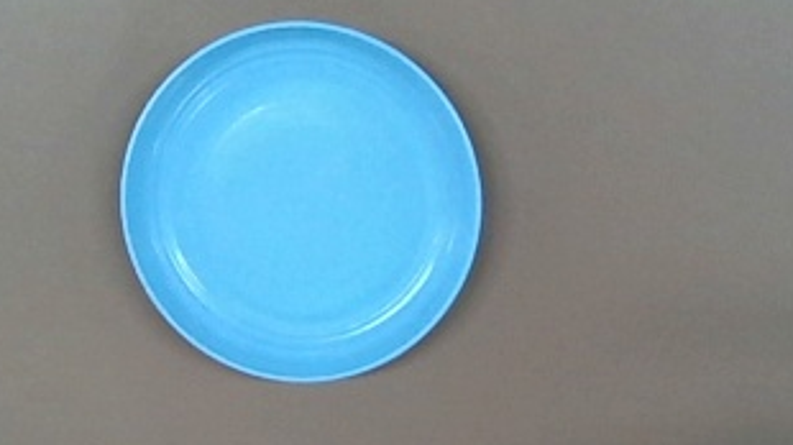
### More than 0.4 m wide: is that true of the blue plate at (303, 180)? Return JSON.
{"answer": false}

### Could you estimate how far the blue plate at (303, 180) is from the camera? Report lengths in metres. Return JSON.
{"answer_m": 0.557}

